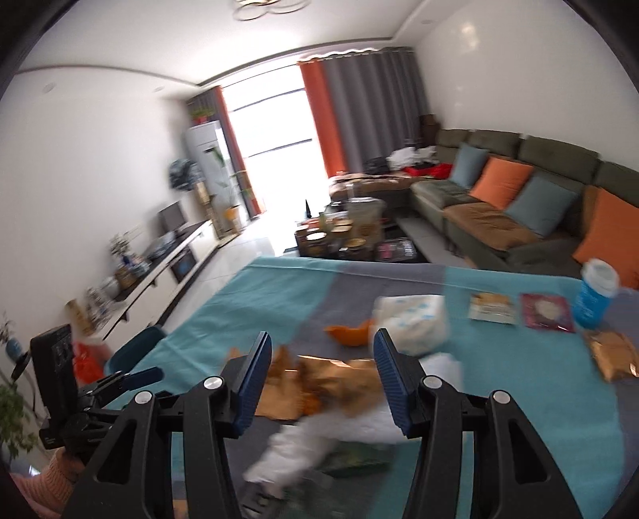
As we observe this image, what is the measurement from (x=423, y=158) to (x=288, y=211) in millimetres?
2087

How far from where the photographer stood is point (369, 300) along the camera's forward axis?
329mm

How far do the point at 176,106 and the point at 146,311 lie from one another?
3024 millimetres

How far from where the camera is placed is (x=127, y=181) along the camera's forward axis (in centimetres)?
173.5

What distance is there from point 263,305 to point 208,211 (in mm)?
3103

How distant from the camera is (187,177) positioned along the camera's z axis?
8.594 ft

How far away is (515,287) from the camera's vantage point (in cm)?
26.5

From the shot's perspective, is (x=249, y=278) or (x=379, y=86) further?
(x=379, y=86)

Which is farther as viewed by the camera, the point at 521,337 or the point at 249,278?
the point at 249,278

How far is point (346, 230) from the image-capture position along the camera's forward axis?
1043mm

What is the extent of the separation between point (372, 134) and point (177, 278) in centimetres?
315.6

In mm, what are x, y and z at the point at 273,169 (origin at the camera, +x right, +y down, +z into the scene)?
(-789, -1718, 3639)

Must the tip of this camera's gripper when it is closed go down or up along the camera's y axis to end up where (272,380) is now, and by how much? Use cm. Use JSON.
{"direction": "down", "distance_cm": 7.1}

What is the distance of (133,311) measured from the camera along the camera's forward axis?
54.57 inches

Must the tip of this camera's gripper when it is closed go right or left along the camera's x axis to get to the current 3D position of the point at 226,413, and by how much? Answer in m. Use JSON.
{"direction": "left", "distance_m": 0.030}

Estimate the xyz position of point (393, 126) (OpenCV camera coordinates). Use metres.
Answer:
(1.044, -2.207, 3.021)

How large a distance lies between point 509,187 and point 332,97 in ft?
9.059

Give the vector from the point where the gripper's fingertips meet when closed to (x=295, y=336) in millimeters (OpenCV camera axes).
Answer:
(-35, 39, 173)

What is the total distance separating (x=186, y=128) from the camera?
277.6 cm

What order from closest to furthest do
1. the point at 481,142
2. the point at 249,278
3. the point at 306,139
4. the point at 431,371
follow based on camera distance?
the point at 431,371 < the point at 249,278 < the point at 481,142 < the point at 306,139

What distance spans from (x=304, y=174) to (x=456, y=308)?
383.9 centimetres

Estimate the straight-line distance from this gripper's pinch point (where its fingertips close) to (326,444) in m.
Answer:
0.102

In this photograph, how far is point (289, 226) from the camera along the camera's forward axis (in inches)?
117.37

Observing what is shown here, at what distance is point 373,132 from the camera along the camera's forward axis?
10.183 ft

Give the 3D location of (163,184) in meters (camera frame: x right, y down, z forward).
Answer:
(-1.899, -1.106, 2.341)

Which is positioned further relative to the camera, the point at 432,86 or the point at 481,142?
the point at 432,86

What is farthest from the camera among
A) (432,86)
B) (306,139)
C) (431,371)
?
(306,139)
